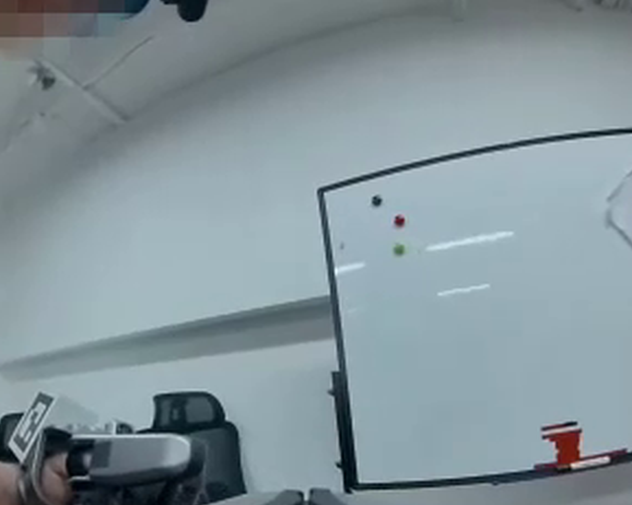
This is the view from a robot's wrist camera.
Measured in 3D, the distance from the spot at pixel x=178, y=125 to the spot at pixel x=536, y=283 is 81.4 inches.
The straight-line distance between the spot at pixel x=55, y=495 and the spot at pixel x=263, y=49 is 90.4 inches.
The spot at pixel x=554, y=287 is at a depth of 29.5 inches.
